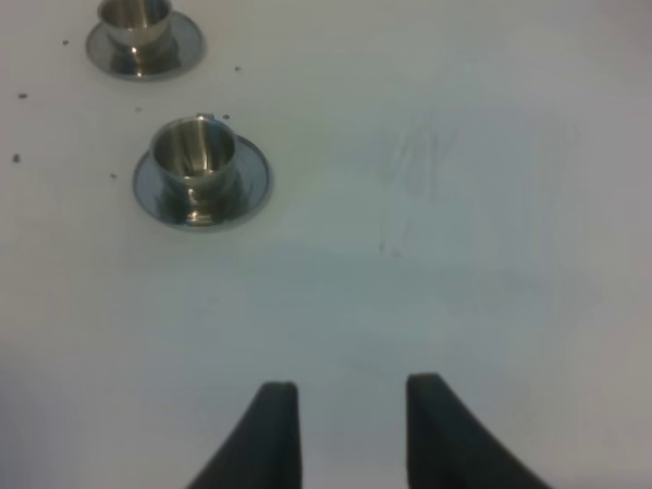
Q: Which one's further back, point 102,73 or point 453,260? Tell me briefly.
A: That would be point 102,73.
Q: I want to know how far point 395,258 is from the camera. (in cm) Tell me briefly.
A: It's roughly 45.5 cm from the lens.
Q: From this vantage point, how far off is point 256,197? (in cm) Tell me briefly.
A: That's 47.7 cm.
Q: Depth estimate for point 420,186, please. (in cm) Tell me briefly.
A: Maybe 49.7 cm.
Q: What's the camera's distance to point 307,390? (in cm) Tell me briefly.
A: Roughly 39.2 cm.
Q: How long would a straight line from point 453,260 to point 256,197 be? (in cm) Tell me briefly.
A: Somewhere around 14.6 cm.
